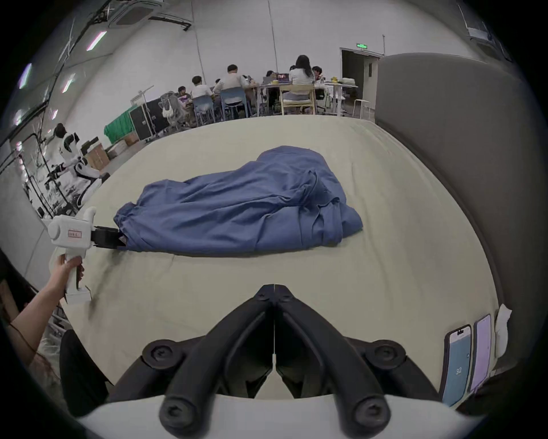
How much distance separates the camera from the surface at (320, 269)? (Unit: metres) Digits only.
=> 0.245
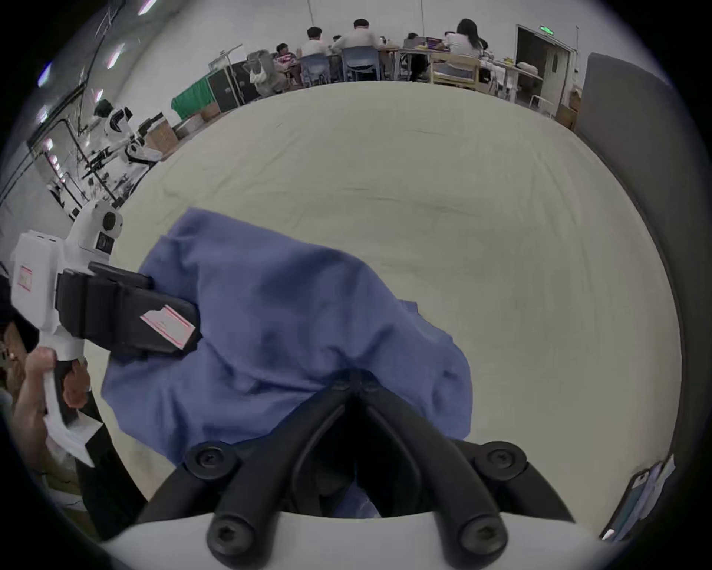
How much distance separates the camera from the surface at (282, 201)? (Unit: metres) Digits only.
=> 0.243
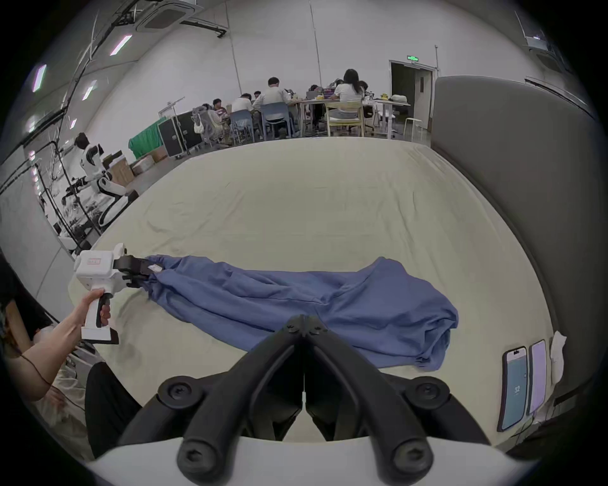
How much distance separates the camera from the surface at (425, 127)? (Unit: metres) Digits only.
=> 4.248
